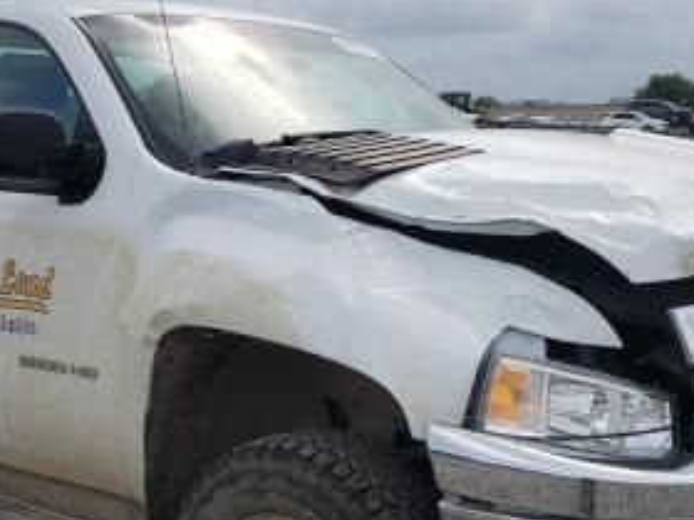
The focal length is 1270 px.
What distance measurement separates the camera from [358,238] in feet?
10.3

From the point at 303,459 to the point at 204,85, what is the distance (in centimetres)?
142

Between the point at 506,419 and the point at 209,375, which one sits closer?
the point at 506,419

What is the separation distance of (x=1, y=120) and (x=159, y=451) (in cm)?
105

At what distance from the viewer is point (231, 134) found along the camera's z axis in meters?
3.81

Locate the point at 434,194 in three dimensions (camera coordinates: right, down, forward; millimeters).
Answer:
(211, -158, 3136)

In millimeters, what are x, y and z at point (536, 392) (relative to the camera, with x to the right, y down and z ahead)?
(411, 290, 2811)

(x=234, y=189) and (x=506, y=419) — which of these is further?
(x=234, y=189)

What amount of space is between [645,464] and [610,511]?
151mm

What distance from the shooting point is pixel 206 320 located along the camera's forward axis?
332 cm

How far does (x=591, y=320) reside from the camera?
9.42 ft

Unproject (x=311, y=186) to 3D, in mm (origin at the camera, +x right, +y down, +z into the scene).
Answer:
(-93, -185, 3267)

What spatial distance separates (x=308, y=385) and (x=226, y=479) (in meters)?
0.54

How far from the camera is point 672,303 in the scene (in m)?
2.90

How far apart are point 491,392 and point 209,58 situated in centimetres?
181

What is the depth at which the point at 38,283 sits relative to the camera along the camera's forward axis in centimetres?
378

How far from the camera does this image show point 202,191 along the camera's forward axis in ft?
11.4

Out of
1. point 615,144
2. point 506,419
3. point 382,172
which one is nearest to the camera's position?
point 506,419

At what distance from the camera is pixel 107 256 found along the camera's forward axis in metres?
3.62

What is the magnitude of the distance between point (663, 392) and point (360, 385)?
75cm

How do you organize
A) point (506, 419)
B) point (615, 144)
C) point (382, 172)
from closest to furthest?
1. point (506, 419)
2. point (382, 172)
3. point (615, 144)

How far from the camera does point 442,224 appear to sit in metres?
3.03

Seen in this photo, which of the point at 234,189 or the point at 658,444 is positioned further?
the point at 234,189
